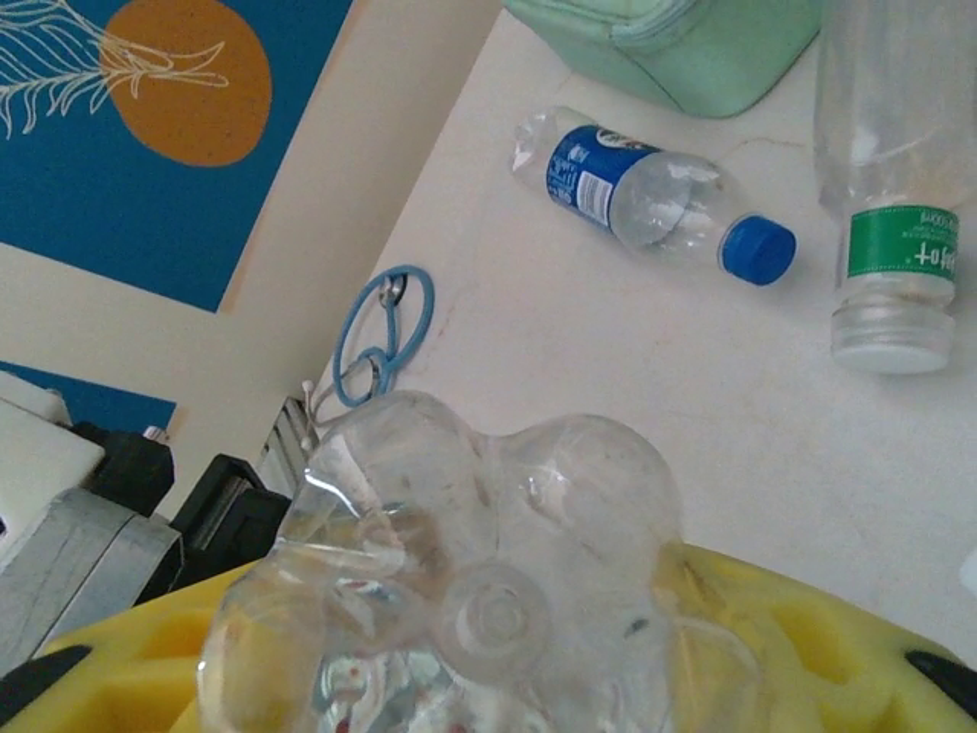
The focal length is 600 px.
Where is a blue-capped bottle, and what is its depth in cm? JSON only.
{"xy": [663, 202], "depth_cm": 32.8}
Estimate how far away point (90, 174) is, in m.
0.59
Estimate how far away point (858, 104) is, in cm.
24.8
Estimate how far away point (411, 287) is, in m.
0.61
